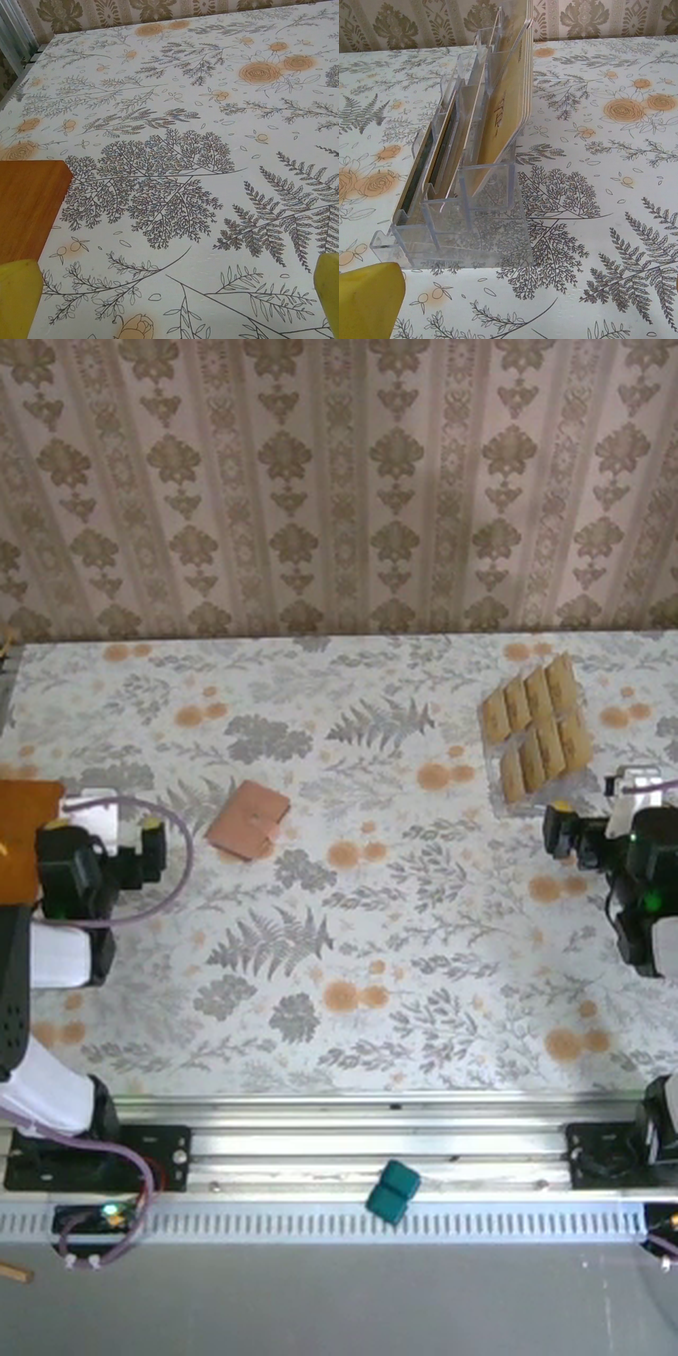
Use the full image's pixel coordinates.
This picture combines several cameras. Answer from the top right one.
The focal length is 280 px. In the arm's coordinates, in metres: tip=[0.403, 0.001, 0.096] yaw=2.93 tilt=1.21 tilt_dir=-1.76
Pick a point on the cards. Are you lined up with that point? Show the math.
Cards: pixel (503, 99)
Spot straight below the gripper: (551, 335)
Offset right in the image ≈ -0.016 m
Offset up in the image ≈ 0.083 m
Image right, in the arm's axes = (cos(yaw), sin(yaw)) = (cos(2.93), sin(2.93)) = (-0.978, 0.210)
Image up, in the arm's axes = (-sin(yaw), cos(yaw)) = (-0.210, -0.978)
Move = offset right × image right + offset up × image up = -0.016 × (-0.978, 0.210) + 0.083 × (-0.210, -0.978) = (-0.002, -0.085) m
New position = tip + move = (0.403, 0.001) + (-0.002, -0.085) = (0.401, -0.084) m
Distance to move = √((-0.002)² + (-0.085)²) = 0.085 m
Lined up (within 0.02 m)? 0.085 ≥ 0.02, so no
